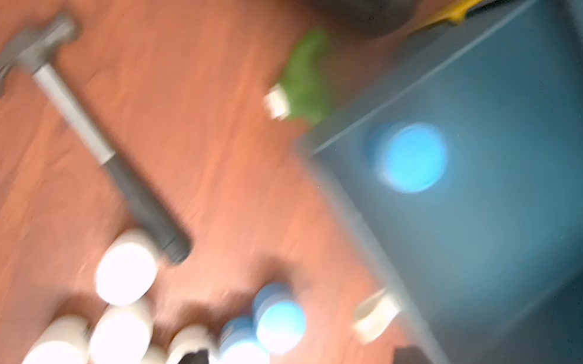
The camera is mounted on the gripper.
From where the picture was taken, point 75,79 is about 264 millimetres away.
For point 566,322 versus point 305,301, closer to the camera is point 566,322.
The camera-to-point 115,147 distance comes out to 277 millimetres.
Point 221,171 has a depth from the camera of 293 millimetres.
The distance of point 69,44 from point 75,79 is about 22 millimetres.
